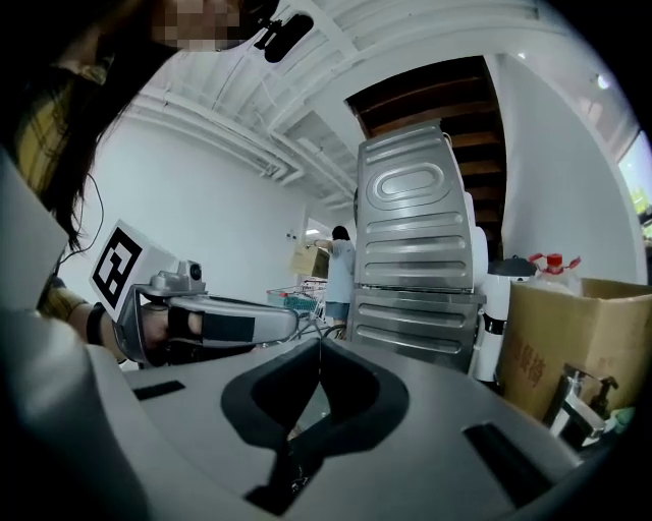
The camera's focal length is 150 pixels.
greater camera distance (point (x=281, y=281), the tall ribbed metal appliance seen at (x=417, y=253)): point (x=281, y=281)
farther-by point (x=342, y=128) vs point (x=409, y=250): 655mm
spatial distance the tall ribbed metal appliance seen at (x=417, y=253) to point (x=442, y=238): 109mm
